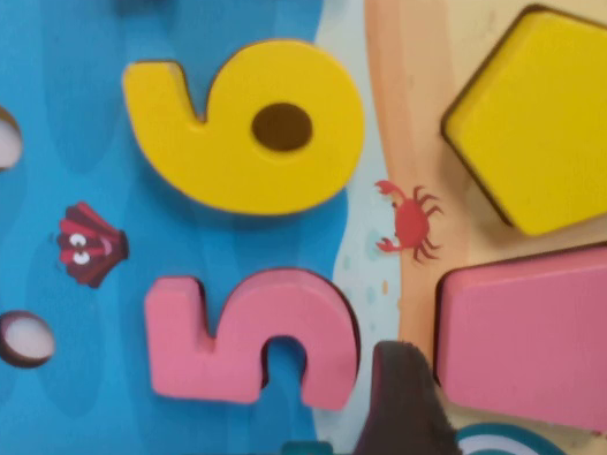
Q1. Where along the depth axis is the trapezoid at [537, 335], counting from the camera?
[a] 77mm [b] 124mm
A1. b

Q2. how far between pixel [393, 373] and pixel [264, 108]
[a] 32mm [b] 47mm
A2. b

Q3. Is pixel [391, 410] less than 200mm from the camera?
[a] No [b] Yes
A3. b

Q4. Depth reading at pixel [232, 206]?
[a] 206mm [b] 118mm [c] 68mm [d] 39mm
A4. b

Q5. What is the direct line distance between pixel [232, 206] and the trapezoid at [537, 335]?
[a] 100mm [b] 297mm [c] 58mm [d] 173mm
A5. c

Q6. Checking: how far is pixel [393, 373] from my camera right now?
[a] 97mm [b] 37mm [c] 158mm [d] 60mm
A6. a

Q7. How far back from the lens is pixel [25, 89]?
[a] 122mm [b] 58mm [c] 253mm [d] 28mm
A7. a

